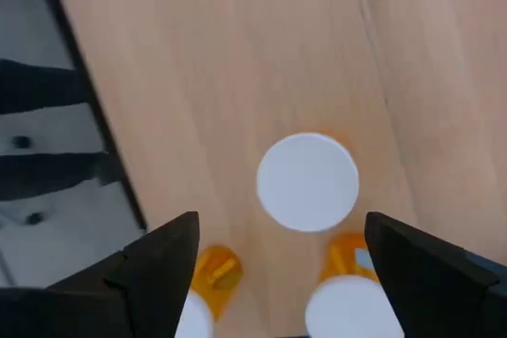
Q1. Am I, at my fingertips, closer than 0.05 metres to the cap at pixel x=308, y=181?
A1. Yes.

